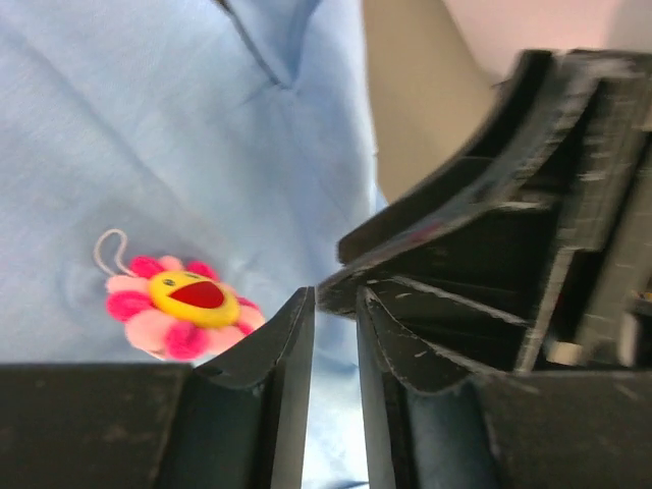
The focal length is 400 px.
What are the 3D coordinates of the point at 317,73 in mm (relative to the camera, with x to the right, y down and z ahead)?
(-7, -90, 209)

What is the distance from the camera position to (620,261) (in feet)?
0.370

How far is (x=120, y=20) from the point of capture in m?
0.181

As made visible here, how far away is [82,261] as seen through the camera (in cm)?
16.9

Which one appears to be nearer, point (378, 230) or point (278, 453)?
point (278, 453)

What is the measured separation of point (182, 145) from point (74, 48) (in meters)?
0.058

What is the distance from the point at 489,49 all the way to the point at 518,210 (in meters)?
0.393

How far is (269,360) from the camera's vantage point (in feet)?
0.265

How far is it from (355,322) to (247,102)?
0.142 metres

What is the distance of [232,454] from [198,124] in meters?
0.192

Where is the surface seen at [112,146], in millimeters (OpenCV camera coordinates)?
(-99, -45, 179)

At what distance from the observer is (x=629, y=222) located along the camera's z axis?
0.356 feet

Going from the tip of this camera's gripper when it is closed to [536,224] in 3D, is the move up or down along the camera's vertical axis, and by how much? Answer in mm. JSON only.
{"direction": "up", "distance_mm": 25}

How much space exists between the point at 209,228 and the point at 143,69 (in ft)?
0.269

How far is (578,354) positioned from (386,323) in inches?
2.80

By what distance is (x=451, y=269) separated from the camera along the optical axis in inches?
5.47

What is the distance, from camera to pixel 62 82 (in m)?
0.166

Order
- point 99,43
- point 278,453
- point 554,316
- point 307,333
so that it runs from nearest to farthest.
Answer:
point 278,453 → point 307,333 → point 554,316 → point 99,43

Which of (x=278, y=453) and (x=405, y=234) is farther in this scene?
(x=405, y=234)

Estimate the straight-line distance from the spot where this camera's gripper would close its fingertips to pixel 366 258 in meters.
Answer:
0.019

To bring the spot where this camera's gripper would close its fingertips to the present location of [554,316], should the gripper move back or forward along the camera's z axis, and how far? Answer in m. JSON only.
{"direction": "back", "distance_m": 0.020}

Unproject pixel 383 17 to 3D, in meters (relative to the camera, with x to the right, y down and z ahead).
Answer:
(0.042, -0.183, 0.318)

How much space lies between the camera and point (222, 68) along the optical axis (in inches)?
8.50

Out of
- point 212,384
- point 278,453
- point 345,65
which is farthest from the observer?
point 345,65

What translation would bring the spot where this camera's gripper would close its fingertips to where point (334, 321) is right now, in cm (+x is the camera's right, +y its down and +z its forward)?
(0.1, 2.6, 8.5)

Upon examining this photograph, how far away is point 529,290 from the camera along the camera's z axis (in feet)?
0.426
